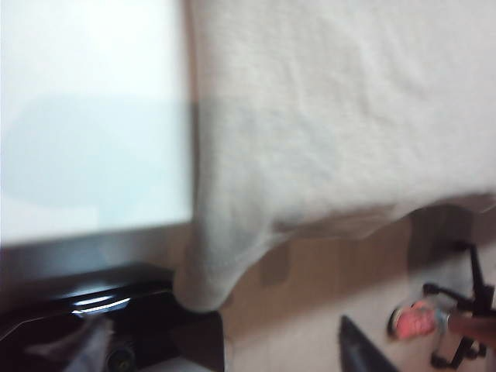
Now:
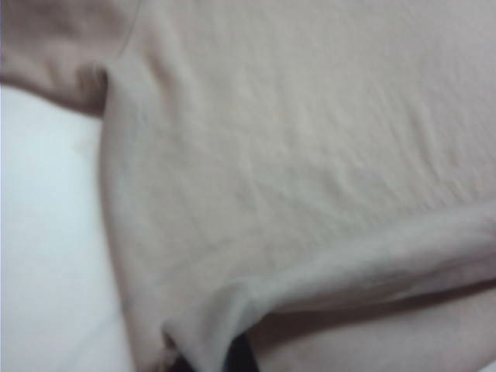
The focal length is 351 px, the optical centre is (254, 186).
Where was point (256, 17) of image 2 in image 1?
out of view
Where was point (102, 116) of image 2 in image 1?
out of view
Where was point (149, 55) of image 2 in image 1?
out of view
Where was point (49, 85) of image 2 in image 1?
out of view
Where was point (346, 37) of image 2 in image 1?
out of view
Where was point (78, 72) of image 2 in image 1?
out of view
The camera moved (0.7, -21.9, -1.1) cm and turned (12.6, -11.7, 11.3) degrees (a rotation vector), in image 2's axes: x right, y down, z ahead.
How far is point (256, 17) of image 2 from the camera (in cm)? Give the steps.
In image 1: out of view, so can't triangulate
Estimated depth: about 23.4 cm
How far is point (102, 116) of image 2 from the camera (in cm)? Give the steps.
In image 1: out of view, so can't triangulate
Estimated depth: about 17.1 cm
